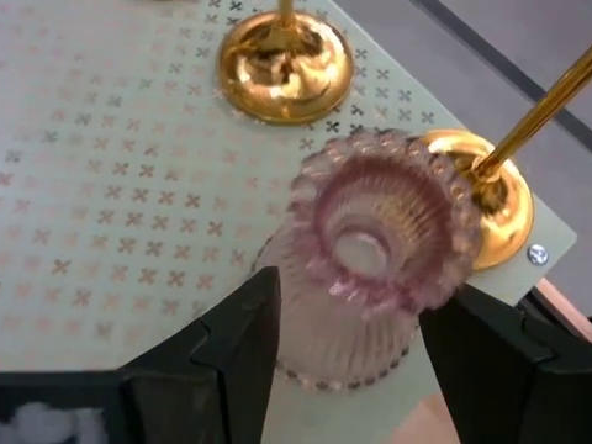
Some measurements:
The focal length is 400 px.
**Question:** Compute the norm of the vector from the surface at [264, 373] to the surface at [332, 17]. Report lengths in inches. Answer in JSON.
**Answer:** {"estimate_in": 7.0}

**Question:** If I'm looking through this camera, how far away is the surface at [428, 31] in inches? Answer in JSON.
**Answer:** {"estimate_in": 58.0}

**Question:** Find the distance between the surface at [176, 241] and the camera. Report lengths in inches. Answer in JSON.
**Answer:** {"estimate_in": 6.6}

